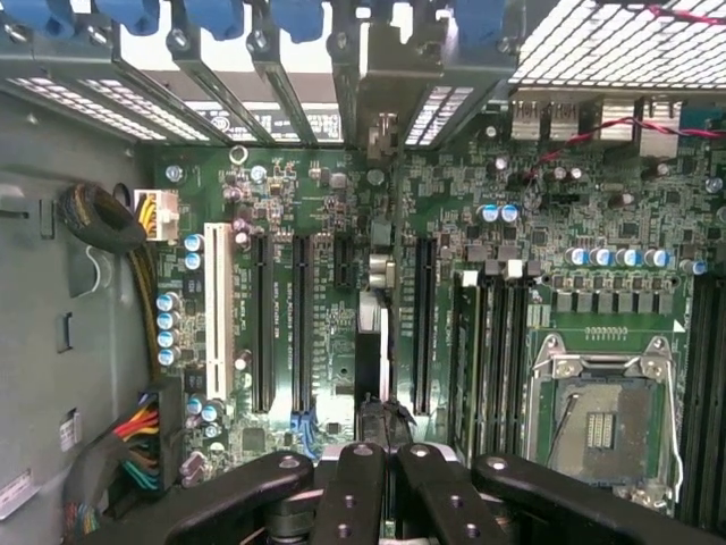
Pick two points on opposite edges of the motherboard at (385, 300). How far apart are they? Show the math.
Physical span ≈ 27.5 cm
Opposite edges: (159, 283), (688, 323)
Span in pixels = √((688 − 159)² + (323 − 283)²) = 531 px
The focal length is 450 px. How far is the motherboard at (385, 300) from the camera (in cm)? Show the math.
Distance from the camera = focal length × physical span / span in pixels = 450 × 27.5 / 531 = 23.3 cm
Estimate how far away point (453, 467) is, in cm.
10.2
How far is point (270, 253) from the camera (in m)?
0.225
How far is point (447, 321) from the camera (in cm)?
22.8
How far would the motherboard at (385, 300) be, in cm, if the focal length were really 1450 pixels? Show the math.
Distance from the camera = focal length × physical span / span in pixels = 1450 × 27.5 / 531 = 75.1 cm
